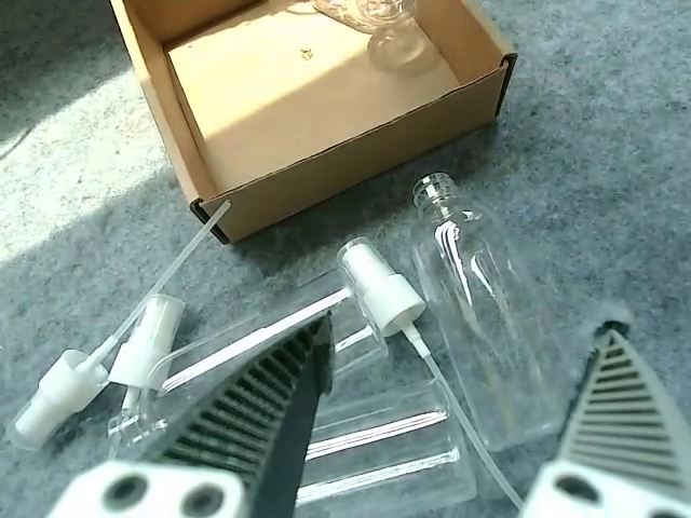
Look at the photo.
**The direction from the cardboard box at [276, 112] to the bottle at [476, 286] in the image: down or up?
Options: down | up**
down

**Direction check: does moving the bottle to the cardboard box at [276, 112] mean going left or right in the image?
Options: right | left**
left

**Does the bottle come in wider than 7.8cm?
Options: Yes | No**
No

